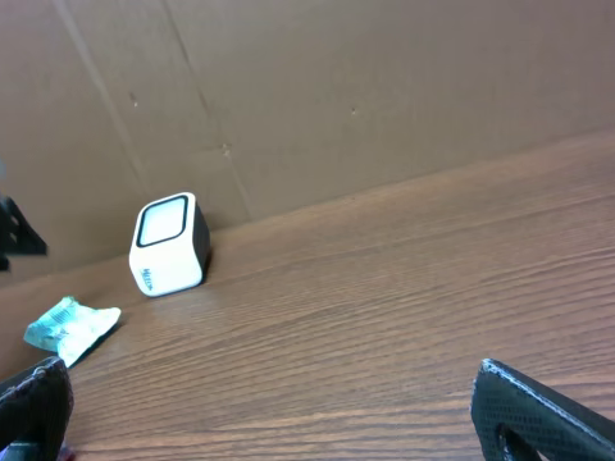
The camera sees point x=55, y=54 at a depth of 552 mm.
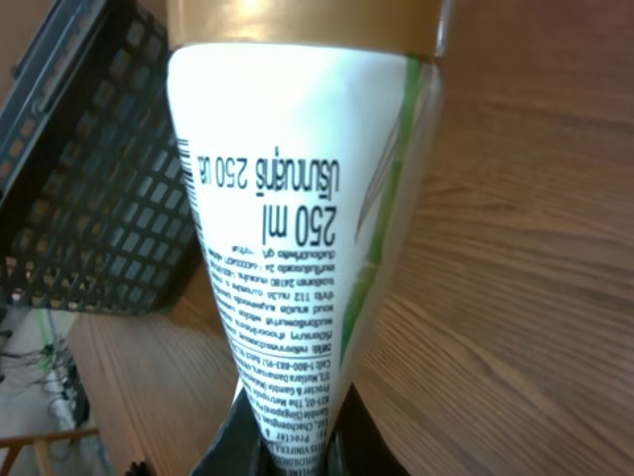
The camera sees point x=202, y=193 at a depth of 65 mm.
